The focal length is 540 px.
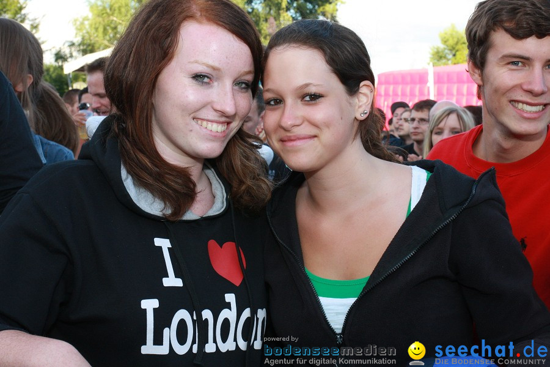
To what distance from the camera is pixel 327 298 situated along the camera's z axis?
2.25 m

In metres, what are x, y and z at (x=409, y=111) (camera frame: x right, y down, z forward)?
(2.27, -1.22, 9.16)

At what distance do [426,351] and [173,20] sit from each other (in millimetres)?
1658

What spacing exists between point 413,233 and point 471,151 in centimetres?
115

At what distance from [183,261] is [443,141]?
1989 mm

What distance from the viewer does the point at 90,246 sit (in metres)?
1.92

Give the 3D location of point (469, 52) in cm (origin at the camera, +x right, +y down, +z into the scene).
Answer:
(113, -76, 314)

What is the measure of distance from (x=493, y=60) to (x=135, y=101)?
1.91 m

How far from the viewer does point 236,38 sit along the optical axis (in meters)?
2.26

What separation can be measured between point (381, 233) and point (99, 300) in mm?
1154

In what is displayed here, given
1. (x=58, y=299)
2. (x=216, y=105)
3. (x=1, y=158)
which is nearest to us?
(x=58, y=299)

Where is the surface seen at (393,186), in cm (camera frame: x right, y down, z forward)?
(52, 1, 236)

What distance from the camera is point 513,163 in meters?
2.84

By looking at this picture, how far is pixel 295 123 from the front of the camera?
228 centimetres

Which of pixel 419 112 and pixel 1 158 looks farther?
pixel 419 112

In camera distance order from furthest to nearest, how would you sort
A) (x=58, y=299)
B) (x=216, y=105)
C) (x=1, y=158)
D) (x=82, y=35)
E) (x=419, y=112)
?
1. (x=82, y=35)
2. (x=419, y=112)
3. (x=1, y=158)
4. (x=216, y=105)
5. (x=58, y=299)

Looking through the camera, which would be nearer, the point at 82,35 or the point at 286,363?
the point at 286,363

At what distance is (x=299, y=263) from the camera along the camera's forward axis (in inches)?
91.5

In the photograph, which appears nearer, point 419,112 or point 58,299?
point 58,299

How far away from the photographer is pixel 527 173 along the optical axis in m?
2.79

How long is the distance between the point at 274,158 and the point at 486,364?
3.17m

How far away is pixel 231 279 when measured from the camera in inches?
87.2

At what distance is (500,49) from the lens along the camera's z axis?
287 centimetres
